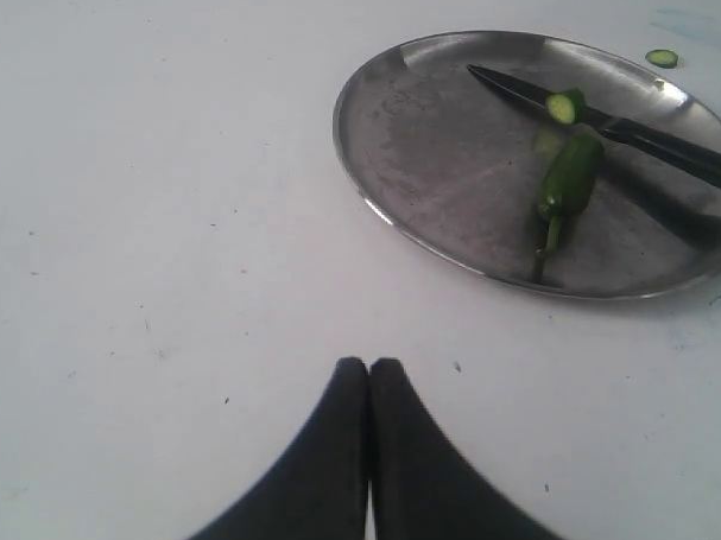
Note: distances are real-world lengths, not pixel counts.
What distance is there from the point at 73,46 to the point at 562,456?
382 millimetres

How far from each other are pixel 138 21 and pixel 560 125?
30.7 cm

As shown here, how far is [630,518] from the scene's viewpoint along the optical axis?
0.206 metres

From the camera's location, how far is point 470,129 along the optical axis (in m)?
0.363

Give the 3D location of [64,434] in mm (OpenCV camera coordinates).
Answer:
(-102, 57, 206)

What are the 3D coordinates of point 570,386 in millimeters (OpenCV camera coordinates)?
(85, 47, 240)

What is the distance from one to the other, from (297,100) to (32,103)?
6.04 inches

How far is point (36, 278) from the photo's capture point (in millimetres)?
252

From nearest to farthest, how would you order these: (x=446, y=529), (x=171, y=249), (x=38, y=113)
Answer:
(x=446, y=529)
(x=171, y=249)
(x=38, y=113)

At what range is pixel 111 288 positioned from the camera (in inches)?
9.91

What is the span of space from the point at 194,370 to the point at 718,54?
469 mm

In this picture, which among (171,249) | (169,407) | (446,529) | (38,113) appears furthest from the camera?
(38,113)

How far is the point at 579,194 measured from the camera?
316mm

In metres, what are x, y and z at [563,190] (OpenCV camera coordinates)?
(0.109, -0.043, 0.314)

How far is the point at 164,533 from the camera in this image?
18.8 centimetres

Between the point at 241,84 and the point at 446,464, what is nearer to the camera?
the point at 446,464

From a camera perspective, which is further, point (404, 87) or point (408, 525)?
point (404, 87)

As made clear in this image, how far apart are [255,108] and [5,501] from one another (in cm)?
24.7

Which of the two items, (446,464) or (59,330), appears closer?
(446,464)

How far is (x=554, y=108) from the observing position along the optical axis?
380 mm

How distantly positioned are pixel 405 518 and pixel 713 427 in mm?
215

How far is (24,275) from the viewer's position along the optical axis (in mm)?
252

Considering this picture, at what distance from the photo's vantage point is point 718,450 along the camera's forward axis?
8.94 inches
